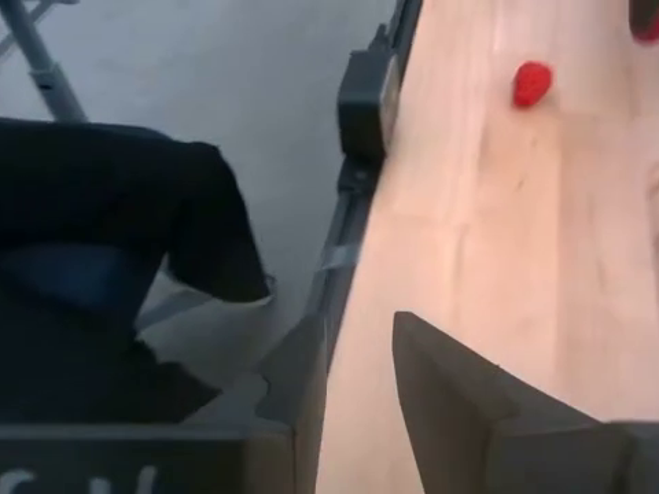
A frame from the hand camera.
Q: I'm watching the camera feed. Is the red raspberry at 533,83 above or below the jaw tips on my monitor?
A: Above.
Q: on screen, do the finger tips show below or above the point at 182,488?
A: Above.
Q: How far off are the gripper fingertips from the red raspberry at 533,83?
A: Around 242 millimetres.
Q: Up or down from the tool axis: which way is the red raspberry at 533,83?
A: Up.
